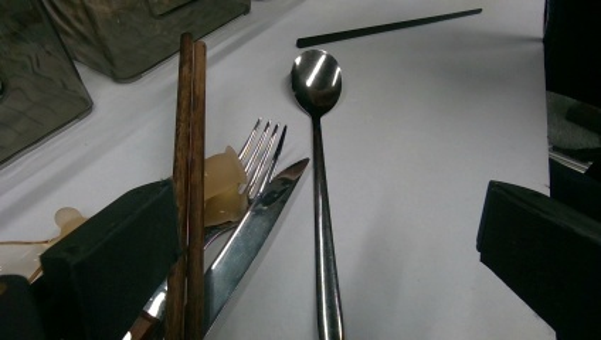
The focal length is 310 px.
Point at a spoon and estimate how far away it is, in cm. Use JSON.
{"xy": [316, 80], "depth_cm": 20.6}
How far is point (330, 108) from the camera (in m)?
0.208
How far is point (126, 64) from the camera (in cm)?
19.7
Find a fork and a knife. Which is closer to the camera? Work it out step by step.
Fork: at (255, 152), depth ≈ 17.8 cm
Knife: at (224, 274), depth ≈ 12.9 cm
Comparison: 12.9 < 17.8
Answer: knife
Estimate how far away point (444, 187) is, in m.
0.177
